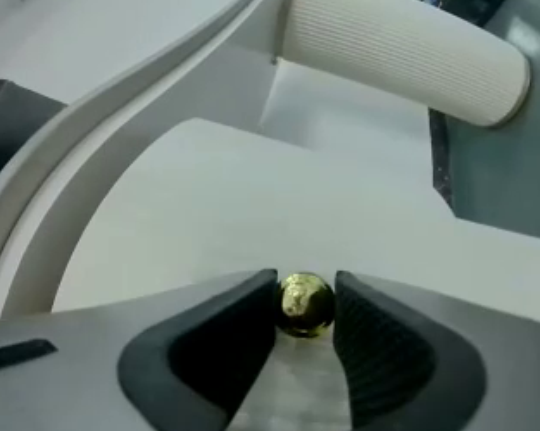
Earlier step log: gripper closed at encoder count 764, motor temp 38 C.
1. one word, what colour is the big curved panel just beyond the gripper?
White
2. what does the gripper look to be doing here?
gripping a small shiny ball
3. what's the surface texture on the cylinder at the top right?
It has fine parallel ridges all along it.
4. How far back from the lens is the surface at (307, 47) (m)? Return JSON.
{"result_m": 0.540}
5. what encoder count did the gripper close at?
764 counts
